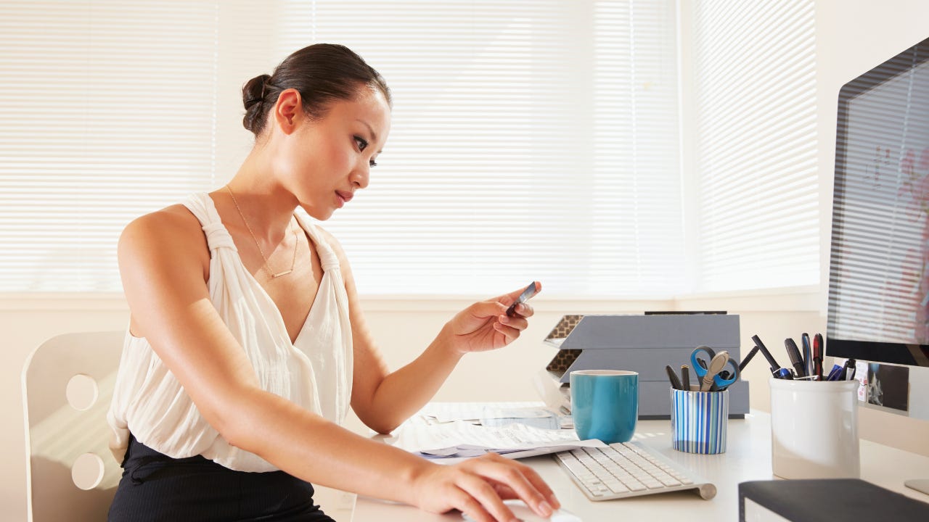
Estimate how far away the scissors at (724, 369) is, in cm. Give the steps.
Edge pixels: (691, 365), (739, 365)
True span across the line of sight ≈ 6.8 cm
Span in the image = 739 − 691 = 48 px
Focal length ≈ 620 px
Depth = focal length × true span ÷ span in the image = 620 × 6.8 ÷ 48 = 87.8 cm
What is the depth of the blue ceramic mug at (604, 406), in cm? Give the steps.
Edge pixels: (606, 370), (606, 444)
True span across the line of sight ≈ 10.4 cm
Span in the image = 444 − 370 = 74 px
Depth = focal length × true span ÷ span in the image = 620 × 10.4 ÷ 74 = 87.1 cm
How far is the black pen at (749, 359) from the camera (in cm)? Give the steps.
Edge pixels: (758, 346), (739, 370)
True span across the line of sight ≈ 4.7 cm
Span in the image = √((758 − 739)² + (370 − 346)²) = 31 px
Depth = focal length × true span ÷ span in the image = 620 × 4.7 ÷ 31 = 94.0 cm
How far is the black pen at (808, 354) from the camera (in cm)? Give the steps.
Edge pixels: (803, 332), (810, 375)
True span across the line of sight ≈ 5.2 cm
Span in the image = √((810 − 803)² + (375 − 332)²) = 44 px
Depth = focal length × true span ÷ span in the image = 620 × 5.2 ÷ 44 = 73.3 cm
